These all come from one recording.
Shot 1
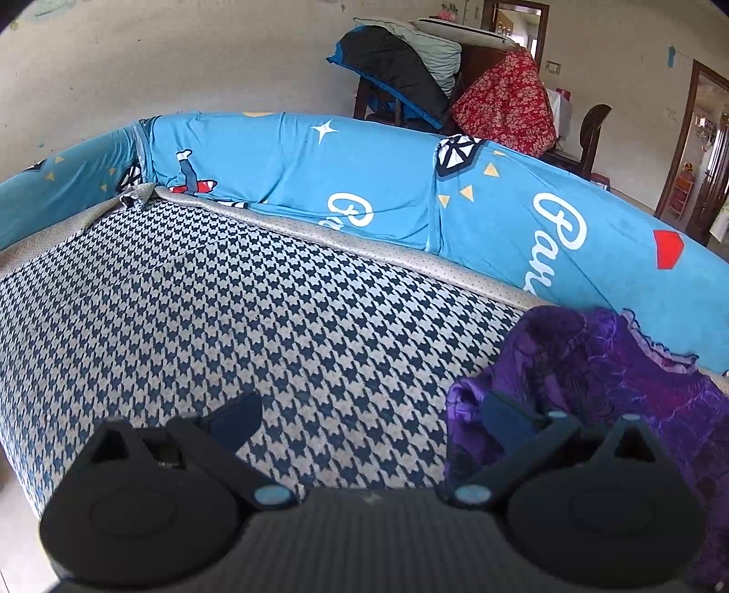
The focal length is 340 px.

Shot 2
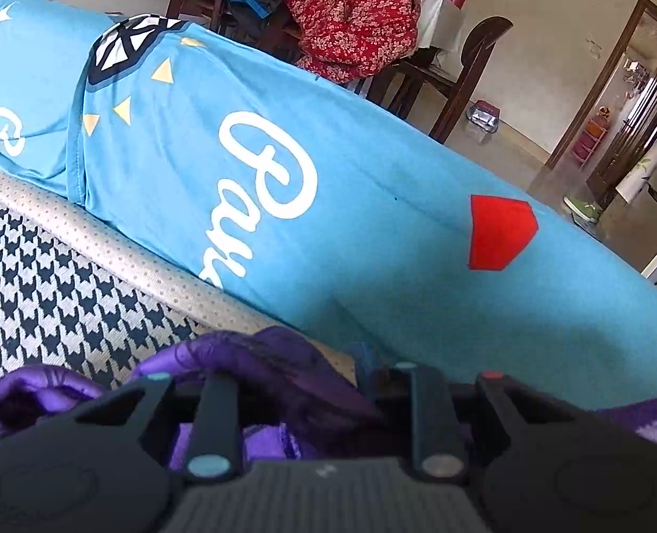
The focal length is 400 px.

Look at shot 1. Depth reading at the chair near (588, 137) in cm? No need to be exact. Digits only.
144
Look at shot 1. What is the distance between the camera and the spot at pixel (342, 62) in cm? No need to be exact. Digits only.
112
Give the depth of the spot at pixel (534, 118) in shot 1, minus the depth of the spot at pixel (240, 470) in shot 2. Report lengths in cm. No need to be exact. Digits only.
95
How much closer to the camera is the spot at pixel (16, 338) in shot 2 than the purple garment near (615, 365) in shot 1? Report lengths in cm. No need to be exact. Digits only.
12
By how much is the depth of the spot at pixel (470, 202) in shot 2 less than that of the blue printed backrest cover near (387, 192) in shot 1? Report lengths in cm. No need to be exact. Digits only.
19
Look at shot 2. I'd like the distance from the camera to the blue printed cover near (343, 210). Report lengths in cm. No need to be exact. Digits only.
28
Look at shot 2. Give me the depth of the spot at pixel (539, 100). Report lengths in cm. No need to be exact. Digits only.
302
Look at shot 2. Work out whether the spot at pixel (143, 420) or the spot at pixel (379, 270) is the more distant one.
spot at pixel (379, 270)
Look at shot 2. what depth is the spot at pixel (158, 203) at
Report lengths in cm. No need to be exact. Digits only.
29
